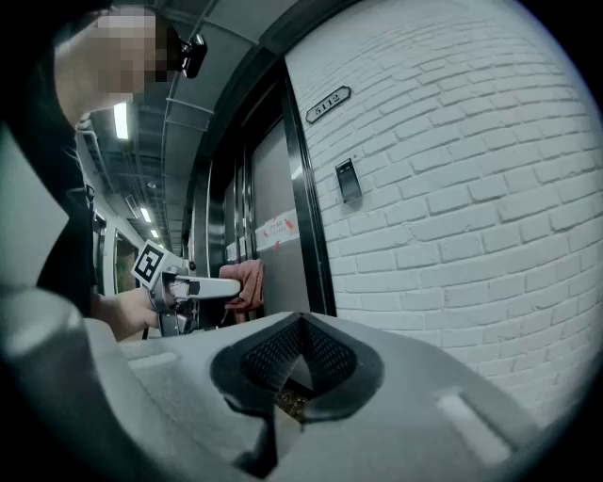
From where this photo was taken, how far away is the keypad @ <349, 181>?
The depth is 17.6 inches.

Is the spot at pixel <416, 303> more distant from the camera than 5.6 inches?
yes

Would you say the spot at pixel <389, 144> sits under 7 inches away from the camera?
no

